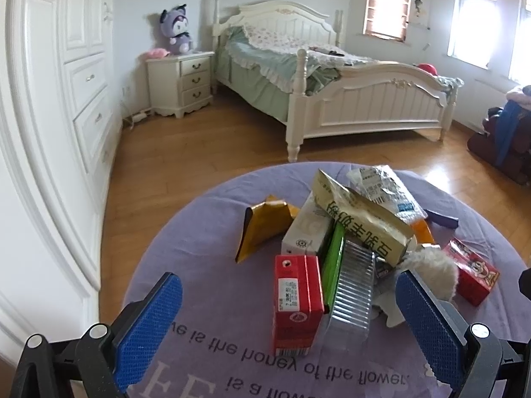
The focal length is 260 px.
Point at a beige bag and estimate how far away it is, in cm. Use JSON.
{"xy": [362, 225], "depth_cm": 26.1}
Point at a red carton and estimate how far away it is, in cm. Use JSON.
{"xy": [297, 299], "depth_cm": 17.1}
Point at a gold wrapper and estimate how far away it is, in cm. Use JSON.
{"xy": [262, 225], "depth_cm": 29.5}
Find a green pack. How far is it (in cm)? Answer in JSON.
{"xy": [333, 261], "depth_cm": 24.4}
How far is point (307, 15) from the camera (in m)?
2.880
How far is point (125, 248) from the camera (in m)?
0.987
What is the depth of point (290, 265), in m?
0.194
